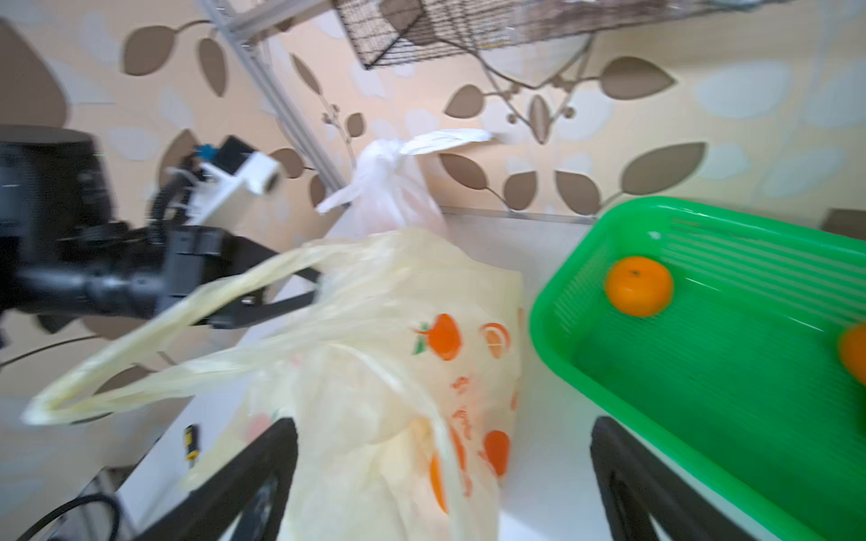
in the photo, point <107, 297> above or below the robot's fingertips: Above
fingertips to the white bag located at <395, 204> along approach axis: 39 cm
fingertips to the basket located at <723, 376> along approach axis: 19 cm
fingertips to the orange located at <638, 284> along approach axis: 27 cm
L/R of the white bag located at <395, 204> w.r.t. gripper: Left
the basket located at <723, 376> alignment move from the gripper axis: Right 31 cm; down 16 cm
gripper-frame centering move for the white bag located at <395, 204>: Left 7 cm; down 4 cm
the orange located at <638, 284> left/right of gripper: Right
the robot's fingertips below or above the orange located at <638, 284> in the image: Below
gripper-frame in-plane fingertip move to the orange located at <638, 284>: Right 25 cm; down 10 cm
